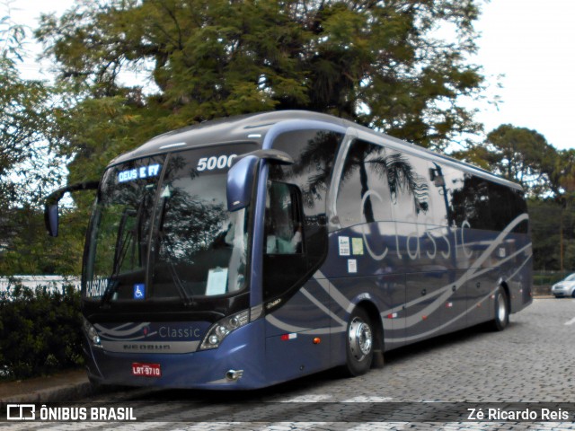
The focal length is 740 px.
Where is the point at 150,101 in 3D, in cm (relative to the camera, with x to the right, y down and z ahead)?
(-372, -309, 1998)

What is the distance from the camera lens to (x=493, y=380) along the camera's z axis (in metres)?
9.50

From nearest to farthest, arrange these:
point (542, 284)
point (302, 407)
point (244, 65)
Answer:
point (302, 407), point (244, 65), point (542, 284)

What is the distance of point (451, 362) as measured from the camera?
11.6 meters

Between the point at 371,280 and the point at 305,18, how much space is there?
10063 mm

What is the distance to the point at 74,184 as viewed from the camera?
10.0 meters

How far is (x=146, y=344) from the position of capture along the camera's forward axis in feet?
27.6

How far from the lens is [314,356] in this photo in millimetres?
9055

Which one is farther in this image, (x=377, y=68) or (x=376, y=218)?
(x=377, y=68)

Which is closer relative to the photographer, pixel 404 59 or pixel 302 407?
pixel 302 407

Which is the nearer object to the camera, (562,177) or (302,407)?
(302,407)

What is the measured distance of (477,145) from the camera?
2228cm

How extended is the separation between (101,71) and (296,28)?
648cm

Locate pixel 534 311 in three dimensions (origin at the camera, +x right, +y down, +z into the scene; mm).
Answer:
(8099, 3142, 24172)

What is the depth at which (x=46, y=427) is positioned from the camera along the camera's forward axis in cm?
757

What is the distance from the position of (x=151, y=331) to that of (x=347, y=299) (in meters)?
2.81

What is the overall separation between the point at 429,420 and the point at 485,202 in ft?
32.6

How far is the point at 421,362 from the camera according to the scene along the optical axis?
11719 mm

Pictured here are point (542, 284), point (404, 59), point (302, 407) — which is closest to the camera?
point (302, 407)

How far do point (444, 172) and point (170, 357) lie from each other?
7.69m

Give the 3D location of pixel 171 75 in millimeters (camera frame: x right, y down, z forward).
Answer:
(-2650, -3182, 16766)

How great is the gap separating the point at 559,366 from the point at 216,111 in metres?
9.05

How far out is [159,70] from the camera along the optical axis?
716 inches
